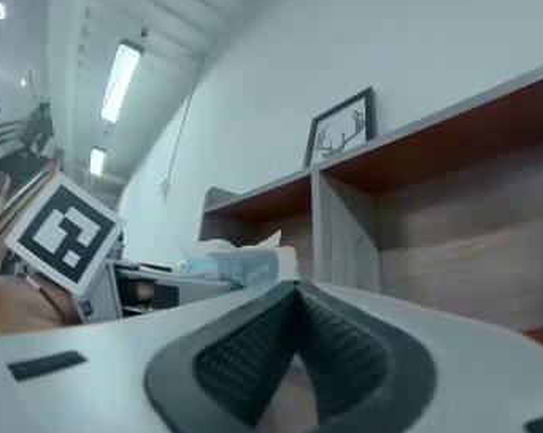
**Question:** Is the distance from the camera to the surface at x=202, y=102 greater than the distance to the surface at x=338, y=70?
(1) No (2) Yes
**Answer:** 2

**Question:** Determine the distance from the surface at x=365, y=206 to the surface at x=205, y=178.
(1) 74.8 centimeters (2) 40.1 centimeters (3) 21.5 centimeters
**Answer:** 1

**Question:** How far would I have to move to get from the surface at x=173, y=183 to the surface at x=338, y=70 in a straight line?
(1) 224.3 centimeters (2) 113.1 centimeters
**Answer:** 2

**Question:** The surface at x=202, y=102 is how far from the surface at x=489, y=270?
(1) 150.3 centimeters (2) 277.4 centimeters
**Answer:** 1

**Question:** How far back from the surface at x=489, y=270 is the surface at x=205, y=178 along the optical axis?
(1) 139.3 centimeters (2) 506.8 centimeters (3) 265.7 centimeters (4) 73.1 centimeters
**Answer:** 4

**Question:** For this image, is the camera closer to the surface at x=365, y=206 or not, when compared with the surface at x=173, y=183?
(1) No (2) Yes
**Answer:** 2

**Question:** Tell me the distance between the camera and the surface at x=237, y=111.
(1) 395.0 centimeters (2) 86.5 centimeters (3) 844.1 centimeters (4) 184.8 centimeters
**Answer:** 2

